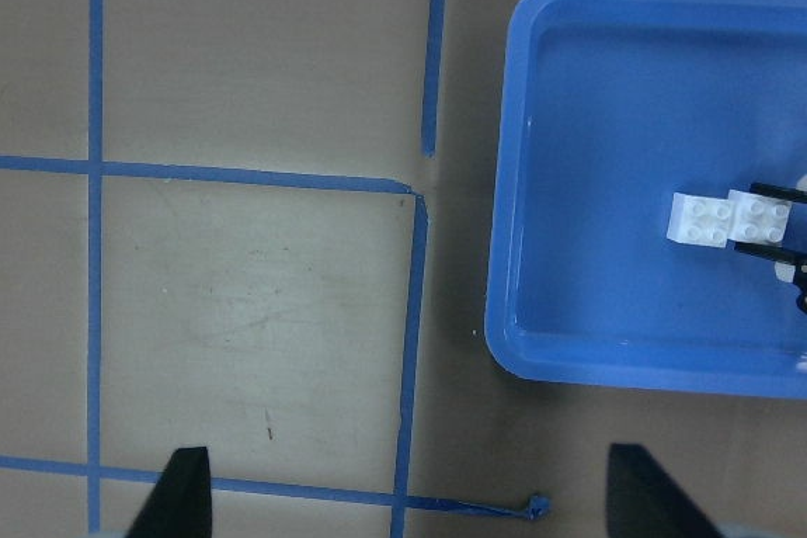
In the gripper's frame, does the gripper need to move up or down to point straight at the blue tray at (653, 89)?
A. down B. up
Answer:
B
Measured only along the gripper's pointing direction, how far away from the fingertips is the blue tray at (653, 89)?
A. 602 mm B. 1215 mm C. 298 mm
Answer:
C
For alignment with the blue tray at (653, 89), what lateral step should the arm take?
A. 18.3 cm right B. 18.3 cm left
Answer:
A
